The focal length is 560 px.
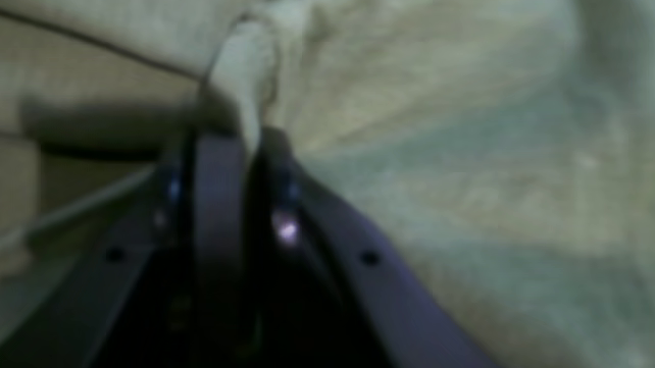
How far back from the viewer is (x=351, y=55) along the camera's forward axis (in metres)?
0.13

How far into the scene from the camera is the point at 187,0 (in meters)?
0.12

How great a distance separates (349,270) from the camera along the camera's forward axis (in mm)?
79

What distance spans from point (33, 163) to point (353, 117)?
73mm

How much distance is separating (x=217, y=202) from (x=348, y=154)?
0.139ft

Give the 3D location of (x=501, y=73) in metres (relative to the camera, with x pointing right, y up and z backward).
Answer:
(0.038, 0.024, -0.134)

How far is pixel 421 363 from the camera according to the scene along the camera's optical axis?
0.211 feet

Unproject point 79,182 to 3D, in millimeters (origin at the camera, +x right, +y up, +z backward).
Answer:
(-57, 0, -121)

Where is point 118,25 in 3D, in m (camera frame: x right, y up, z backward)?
(-0.046, 0.035, -0.119)

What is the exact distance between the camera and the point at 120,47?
0.393 feet

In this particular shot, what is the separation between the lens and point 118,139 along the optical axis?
0.12 meters

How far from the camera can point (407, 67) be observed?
13.1 cm

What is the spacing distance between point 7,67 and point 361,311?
0.314 feet

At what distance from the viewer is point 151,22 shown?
120 millimetres

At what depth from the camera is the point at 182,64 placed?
4.79 inches
